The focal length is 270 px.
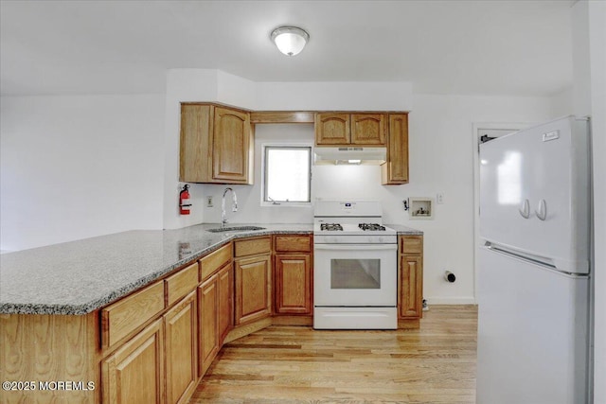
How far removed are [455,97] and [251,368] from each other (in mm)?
3357

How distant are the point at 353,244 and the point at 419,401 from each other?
1.19 meters

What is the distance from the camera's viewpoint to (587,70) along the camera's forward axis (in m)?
1.55

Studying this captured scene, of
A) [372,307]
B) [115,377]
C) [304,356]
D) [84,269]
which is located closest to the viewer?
[115,377]

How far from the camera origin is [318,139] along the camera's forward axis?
108 inches

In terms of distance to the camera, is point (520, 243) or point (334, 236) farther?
point (334, 236)

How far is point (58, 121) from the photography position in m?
3.11

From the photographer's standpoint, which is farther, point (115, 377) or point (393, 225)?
point (393, 225)

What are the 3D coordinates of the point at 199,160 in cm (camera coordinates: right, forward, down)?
(-97, 253, -39)

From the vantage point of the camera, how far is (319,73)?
101 inches

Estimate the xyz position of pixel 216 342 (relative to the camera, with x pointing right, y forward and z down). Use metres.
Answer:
(-0.60, 1.87, 0.97)

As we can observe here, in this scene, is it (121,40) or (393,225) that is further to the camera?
(393,225)

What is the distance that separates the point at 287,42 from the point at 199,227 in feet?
6.07

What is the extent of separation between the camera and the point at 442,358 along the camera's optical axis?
6.59ft

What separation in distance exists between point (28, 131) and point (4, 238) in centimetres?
126

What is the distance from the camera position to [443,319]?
8.72 feet

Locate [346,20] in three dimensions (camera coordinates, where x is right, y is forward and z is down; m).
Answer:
(0.29, 1.79, -1.20)

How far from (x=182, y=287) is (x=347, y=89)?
2343 mm

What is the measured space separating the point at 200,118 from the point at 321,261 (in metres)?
1.74

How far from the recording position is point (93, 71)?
100 inches

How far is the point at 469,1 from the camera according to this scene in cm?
162

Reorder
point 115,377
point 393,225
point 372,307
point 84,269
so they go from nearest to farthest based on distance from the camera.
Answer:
1. point 115,377
2. point 84,269
3. point 372,307
4. point 393,225

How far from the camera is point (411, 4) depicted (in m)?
1.65
